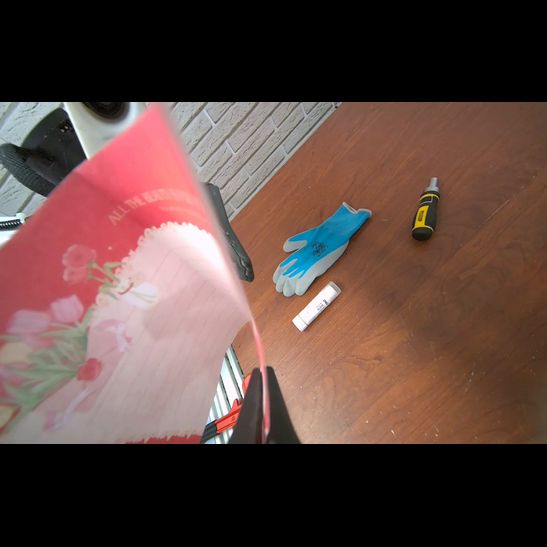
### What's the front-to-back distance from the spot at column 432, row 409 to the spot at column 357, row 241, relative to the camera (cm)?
14.9 centimeters

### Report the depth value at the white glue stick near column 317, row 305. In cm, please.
33.4 centimeters

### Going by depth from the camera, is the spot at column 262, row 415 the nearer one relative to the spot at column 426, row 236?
Yes

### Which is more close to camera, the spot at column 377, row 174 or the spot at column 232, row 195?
The spot at column 377, row 174

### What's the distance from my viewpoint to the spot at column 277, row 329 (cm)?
38.1 centimeters

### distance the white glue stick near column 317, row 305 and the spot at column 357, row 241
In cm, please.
14.9 centimeters

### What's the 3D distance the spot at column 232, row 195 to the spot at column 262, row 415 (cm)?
70.7 centimeters

